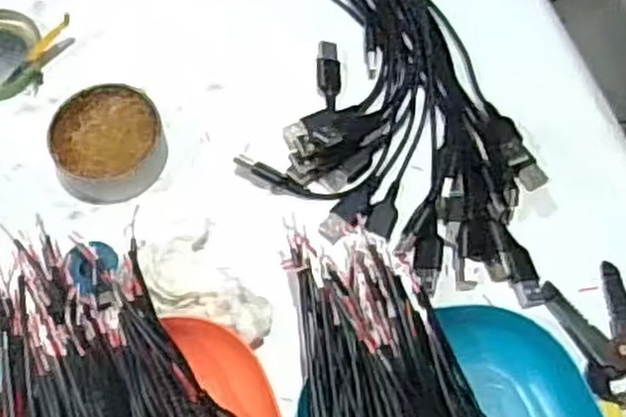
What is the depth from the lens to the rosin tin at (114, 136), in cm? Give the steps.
Edges: (47, 144), (167, 144)
Physical size across the view: about 7.0 cm
Apparent size = 167 - 47 = 120 px
Focal length: about 780 px
Depth = focal length * physical size / apparent size = 780 * 7.0 / 120 = 45.5 cm
